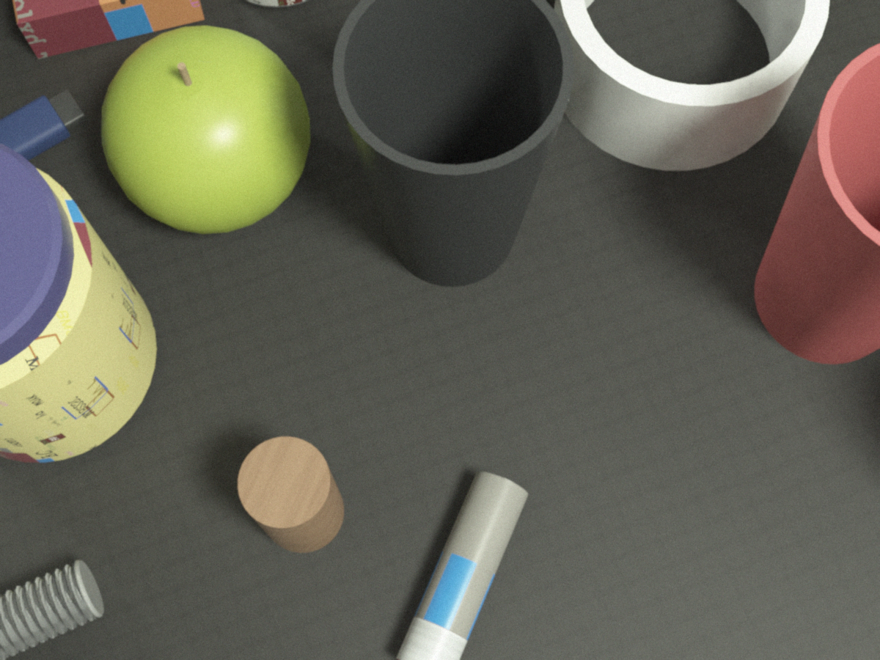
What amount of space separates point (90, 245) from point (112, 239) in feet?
0.312

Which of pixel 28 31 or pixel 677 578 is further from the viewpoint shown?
pixel 28 31

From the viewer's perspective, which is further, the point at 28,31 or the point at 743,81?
the point at 28,31

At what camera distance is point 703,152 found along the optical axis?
1.407 feet

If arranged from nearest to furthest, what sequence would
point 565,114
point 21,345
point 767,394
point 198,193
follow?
point 21,345 < point 198,193 < point 767,394 < point 565,114

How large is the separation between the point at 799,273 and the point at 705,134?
0.073 m

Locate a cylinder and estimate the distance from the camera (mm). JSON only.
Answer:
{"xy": [291, 493], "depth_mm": 353}

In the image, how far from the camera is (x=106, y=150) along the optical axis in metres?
0.396

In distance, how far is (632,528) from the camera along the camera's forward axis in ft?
1.312

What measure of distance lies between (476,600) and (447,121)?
6.21 inches

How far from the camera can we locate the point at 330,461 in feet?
1.337

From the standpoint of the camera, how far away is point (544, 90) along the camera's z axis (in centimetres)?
35.4

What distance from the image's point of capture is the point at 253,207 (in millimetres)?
399

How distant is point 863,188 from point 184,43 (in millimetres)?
227

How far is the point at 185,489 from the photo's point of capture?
405mm

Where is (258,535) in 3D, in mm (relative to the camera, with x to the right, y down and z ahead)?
(-60, 68, 400)

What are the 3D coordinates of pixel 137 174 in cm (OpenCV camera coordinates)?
(-9.7, -5.0, 38.8)

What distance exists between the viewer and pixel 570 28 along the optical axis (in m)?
0.405
